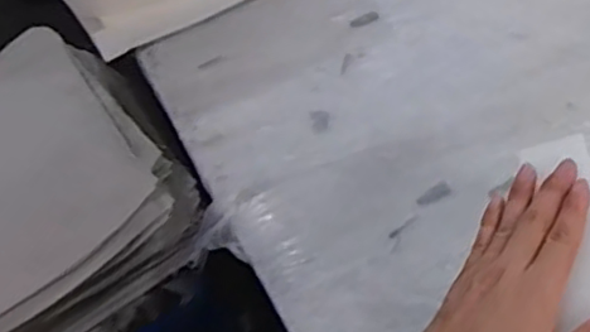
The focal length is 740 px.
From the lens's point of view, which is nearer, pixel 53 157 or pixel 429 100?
pixel 429 100

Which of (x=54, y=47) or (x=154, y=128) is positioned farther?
(x=54, y=47)

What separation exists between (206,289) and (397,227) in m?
0.499

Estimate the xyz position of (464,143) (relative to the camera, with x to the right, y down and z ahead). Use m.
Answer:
(0.250, -0.033, 1.067)

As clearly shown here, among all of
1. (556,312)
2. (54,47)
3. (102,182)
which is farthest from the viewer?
(54,47)

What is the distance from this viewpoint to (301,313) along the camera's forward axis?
100.0cm

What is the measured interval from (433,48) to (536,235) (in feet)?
2.373

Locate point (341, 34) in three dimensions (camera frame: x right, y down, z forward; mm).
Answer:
(79, -222, 1238)

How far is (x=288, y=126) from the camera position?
1.167 m

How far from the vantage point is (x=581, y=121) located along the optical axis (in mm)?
1062

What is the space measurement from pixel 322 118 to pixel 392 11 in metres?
0.242

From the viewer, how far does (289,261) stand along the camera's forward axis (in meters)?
1.049

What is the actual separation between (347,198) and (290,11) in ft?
1.272

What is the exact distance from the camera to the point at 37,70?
54.10 inches

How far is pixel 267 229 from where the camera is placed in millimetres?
1076

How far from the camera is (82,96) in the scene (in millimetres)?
1313

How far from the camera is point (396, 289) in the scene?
3.266 feet

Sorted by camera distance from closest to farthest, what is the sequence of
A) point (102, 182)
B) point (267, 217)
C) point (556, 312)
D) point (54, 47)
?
point (556, 312)
point (267, 217)
point (102, 182)
point (54, 47)

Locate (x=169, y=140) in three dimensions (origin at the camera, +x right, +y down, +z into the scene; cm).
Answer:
(-19.4, -4.3, 122.8)

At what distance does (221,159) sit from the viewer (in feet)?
3.772

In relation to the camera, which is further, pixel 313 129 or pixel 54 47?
pixel 54 47

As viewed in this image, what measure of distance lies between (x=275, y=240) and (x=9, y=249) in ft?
1.394

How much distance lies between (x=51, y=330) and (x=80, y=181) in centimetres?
25.7
